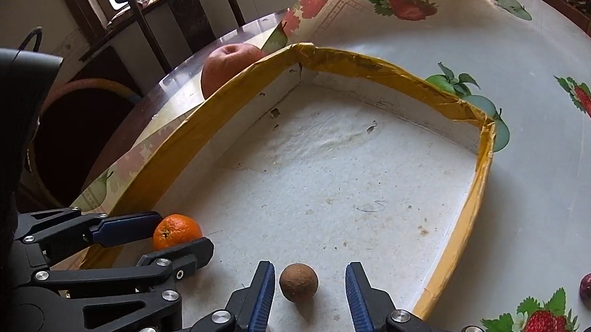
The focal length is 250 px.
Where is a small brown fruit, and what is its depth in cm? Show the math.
Pixel: (297, 281)
Endpoints: (293, 263), (304, 301)
Apparent size = sqrt((304 - 293)^2 + (301 - 263)^2) = 40 px
Real size: about 2.1 cm
Depth = focal length * real size / apparent size = 250 * 2.1 / 40 = 13.1 cm
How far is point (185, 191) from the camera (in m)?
0.19
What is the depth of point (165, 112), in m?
0.34
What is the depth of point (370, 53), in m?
0.22
